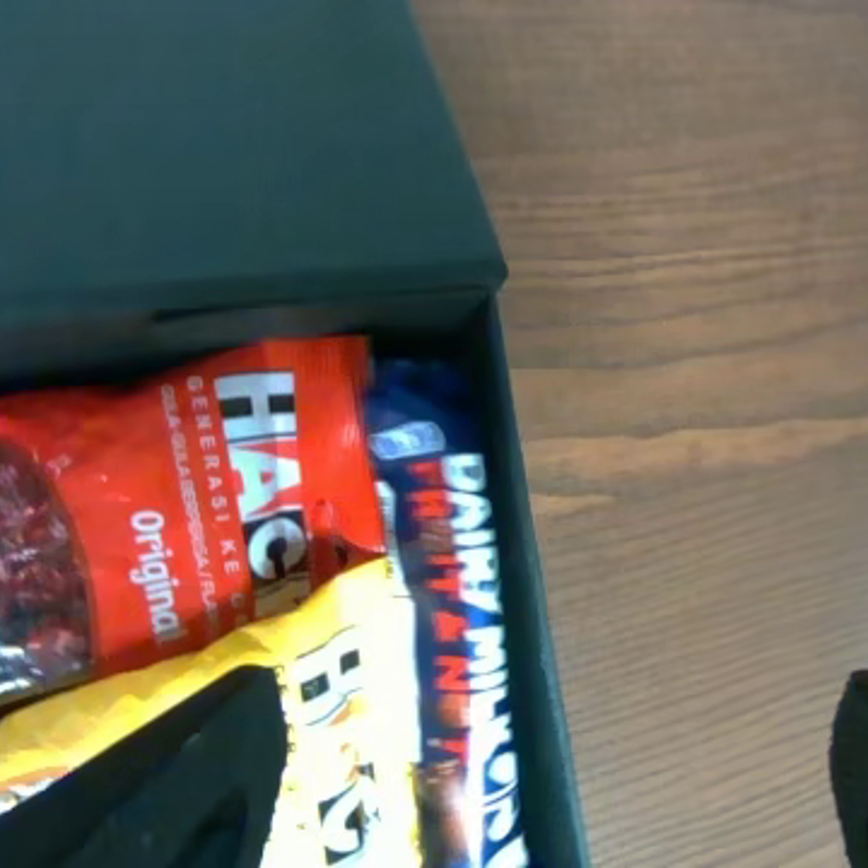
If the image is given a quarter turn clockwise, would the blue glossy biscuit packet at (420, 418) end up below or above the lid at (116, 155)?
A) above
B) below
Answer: B
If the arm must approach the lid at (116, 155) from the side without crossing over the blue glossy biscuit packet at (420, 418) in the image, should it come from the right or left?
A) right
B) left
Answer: B
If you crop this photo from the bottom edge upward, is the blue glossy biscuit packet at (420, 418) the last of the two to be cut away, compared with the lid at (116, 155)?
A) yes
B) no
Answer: B
